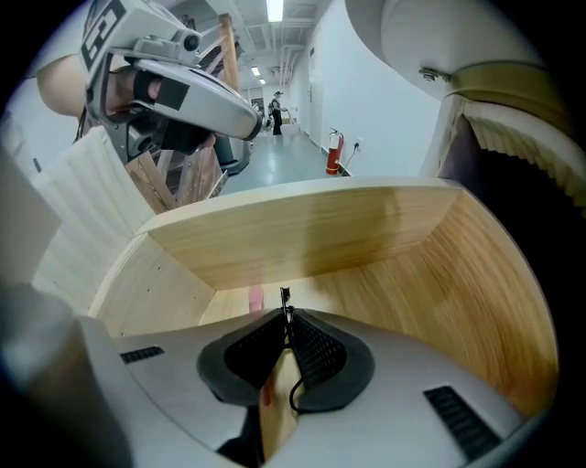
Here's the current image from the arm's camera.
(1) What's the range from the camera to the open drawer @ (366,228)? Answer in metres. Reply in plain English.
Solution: Measured from the camera, the open drawer @ (366,228) is 0.098 meters away.
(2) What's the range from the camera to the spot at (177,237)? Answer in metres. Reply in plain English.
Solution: The camera is separated from the spot at (177,237) by 0.074 meters.
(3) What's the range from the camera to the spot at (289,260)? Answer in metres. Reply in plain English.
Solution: Looking through the camera, the spot at (289,260) is about 0.114 meters away.
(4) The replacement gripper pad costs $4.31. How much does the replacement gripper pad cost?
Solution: $4.31
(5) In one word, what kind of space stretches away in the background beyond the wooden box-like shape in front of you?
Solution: Hallway
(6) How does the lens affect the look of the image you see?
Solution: Wide fisheye distortion with dark corners
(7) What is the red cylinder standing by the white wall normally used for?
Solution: It is used for putting out small fires.
